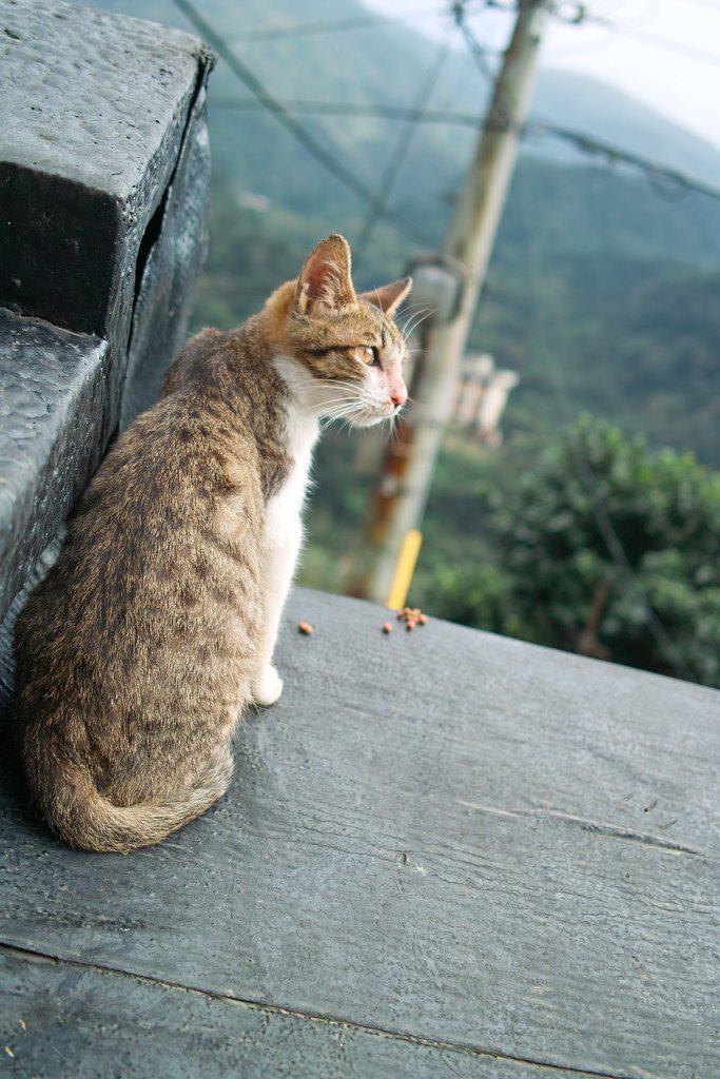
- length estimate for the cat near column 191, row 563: 410 mm
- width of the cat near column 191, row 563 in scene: 140 mm
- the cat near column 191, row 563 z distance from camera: 779 mm
